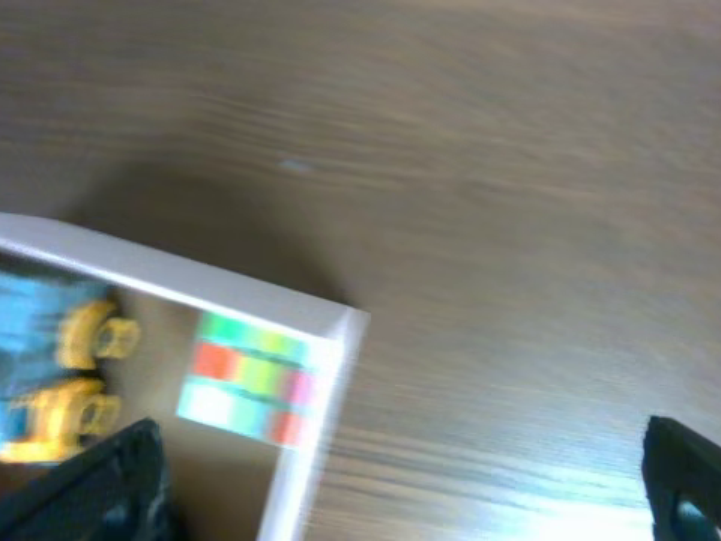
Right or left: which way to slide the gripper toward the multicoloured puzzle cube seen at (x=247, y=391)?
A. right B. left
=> B
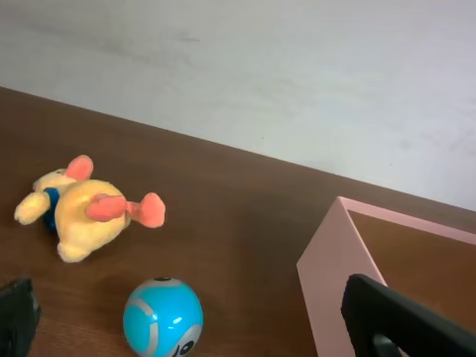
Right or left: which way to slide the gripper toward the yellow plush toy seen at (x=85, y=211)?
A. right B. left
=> B
